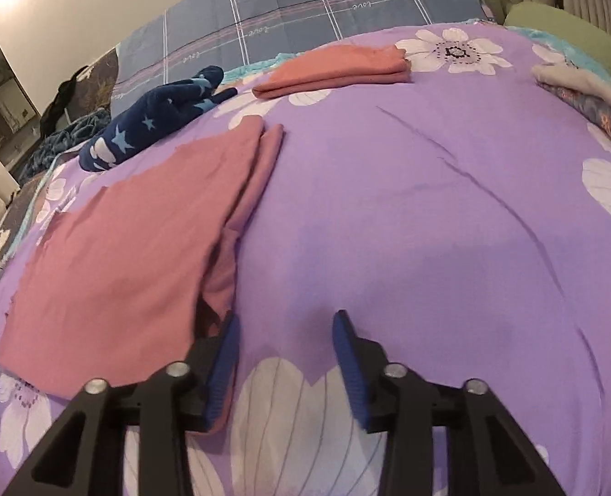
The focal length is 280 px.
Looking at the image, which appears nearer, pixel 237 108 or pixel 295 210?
pixel 295 210

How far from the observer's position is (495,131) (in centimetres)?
15.7

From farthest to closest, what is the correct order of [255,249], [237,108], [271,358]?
[237,108] > [255,249] > [271,358]

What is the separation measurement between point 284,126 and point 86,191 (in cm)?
44.0

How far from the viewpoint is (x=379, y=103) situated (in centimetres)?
22.5

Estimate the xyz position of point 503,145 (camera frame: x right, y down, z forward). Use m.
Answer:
(0.135, -0.068, 0.146)

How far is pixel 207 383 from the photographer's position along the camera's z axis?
0.074 meters

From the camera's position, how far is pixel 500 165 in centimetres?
13.7

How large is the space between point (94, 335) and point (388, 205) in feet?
0.766

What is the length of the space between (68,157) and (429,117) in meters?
0.989

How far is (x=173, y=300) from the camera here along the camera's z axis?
6.46 inches

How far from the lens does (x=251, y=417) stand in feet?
0.363

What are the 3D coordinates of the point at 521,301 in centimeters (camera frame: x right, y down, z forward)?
(9.6, 2.3, 9.5)

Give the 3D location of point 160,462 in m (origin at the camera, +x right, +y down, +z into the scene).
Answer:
(-0.030, 0.048, 0.042)

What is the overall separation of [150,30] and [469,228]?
1311 mm

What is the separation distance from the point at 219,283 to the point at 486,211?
0.153 metres

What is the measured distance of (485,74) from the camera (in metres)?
0.304

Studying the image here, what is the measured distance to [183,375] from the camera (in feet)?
0.238

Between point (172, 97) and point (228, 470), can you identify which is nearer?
point (228, 470)

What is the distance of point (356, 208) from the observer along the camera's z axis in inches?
6.22

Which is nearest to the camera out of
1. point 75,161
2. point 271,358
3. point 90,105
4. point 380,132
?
point 271,358

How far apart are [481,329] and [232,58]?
96.9cm

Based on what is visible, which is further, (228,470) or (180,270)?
(180,270)
